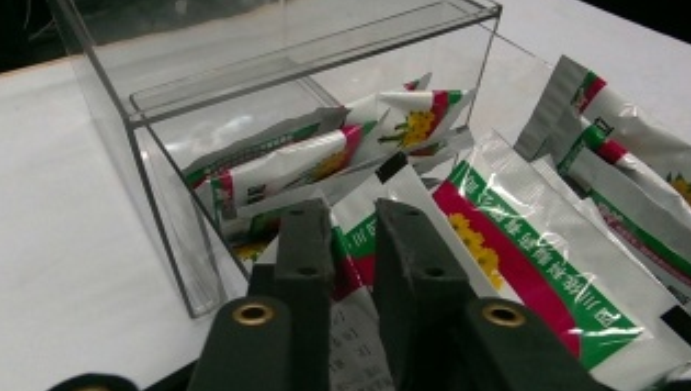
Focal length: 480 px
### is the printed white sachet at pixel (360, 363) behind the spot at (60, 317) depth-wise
no

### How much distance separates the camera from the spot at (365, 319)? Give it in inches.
3.5 in

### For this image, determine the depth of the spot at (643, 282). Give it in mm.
119 mm

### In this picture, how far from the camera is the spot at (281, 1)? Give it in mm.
341 mm

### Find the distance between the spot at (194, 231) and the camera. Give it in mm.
172 mm

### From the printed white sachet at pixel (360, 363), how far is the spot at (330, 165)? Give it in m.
0.100 m

